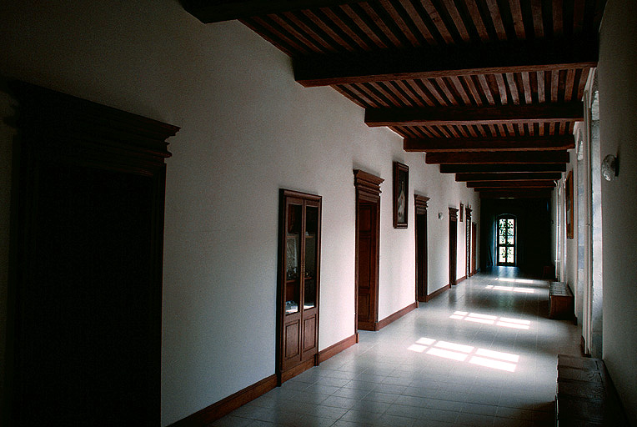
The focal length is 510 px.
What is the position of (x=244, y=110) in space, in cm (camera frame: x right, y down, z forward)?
(-72, -100, 500)

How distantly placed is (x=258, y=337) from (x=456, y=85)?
420 cm

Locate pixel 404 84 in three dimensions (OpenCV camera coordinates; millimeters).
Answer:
(1162, -1735, 6914)

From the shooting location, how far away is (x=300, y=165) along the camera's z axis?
6133 millimetres

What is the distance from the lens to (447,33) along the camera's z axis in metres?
5.06

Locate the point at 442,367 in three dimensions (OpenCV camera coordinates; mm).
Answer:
(1569, 1949, 6504)

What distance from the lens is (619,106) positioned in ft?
11.7

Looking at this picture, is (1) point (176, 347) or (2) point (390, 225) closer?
(1) point (176, 347)

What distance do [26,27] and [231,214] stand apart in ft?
7.59

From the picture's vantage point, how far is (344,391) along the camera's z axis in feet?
17.9

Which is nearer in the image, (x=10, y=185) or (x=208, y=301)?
(x=10, y=185)

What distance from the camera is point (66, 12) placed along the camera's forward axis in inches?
123

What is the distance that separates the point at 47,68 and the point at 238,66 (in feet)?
6.96

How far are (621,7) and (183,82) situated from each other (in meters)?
3.18

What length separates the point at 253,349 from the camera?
5180 millimetres

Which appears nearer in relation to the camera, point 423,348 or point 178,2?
point 178,2

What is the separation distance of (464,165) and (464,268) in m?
5.82

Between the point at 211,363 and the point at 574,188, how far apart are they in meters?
7.89

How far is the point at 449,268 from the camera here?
16.4 metres

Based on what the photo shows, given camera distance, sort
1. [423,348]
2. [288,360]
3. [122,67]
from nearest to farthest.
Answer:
[122,67] < [288,360] < [423,348]

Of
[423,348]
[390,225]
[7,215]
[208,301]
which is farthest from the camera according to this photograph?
[390,225]

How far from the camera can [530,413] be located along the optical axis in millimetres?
4820

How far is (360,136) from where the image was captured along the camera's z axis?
8.14 metres
